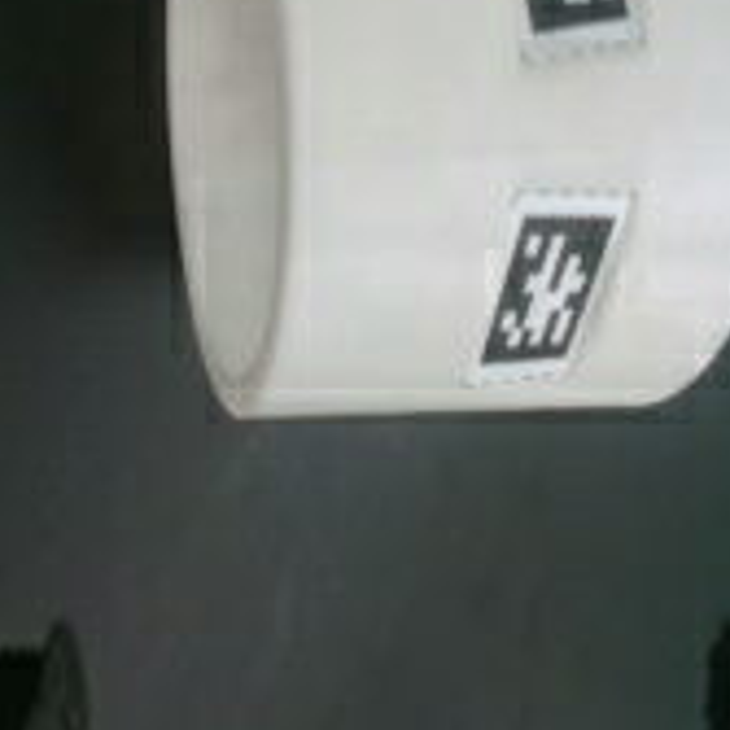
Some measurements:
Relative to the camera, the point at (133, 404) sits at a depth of 15 cm.
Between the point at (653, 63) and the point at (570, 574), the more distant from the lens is the point at (570, 574).
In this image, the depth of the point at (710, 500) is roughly 37 cm.
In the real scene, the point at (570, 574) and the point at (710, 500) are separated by 13 cm, point to point.
